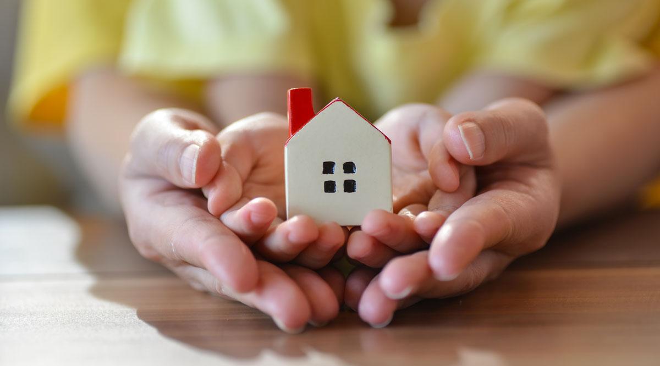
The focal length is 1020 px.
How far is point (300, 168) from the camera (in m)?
0.482
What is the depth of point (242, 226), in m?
0.465
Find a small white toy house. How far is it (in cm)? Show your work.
Pixel: (334, 162)
Edges: (299, 89), (361, 222)
Span in pixels = sqrt((361 - 299)**2 + (222 - 89)**2) = 147 px
Actual span ~ 7.0 cm
Depth = focal length * actual span / span in pixels = 1020 * 7.0 / 147 = 48.6 cm
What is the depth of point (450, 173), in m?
0.492
